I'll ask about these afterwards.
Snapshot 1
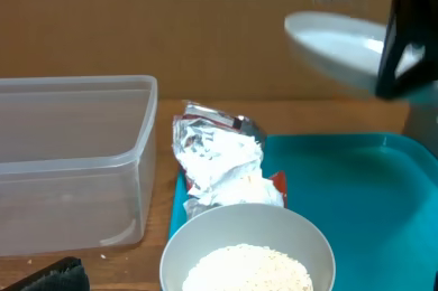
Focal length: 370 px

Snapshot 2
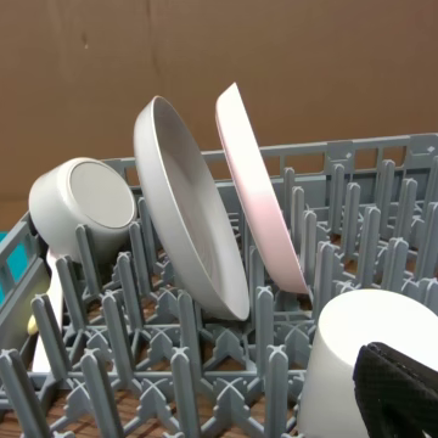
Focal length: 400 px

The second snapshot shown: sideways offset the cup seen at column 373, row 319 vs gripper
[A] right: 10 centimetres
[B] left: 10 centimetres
A

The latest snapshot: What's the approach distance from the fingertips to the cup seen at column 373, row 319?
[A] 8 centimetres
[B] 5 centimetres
A

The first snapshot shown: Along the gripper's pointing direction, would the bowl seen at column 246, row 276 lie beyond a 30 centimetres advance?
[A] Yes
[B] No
B

